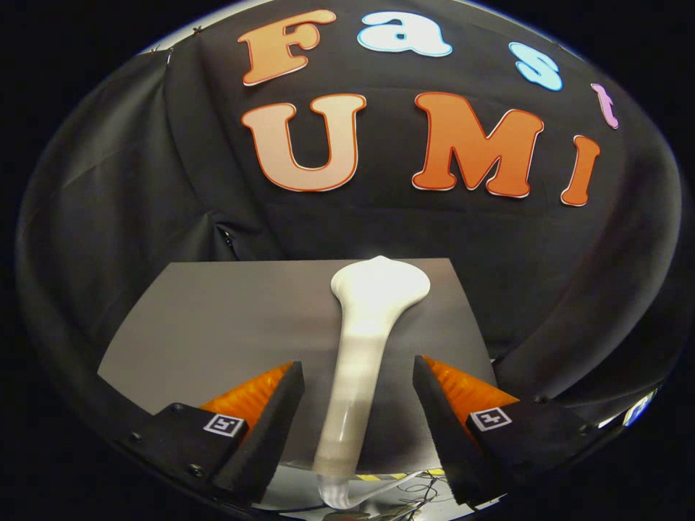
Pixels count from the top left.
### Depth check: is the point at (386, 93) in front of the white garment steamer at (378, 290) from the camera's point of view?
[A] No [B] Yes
A

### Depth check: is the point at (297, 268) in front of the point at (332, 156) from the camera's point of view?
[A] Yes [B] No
A

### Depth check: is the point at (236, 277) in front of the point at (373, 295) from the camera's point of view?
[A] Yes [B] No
B

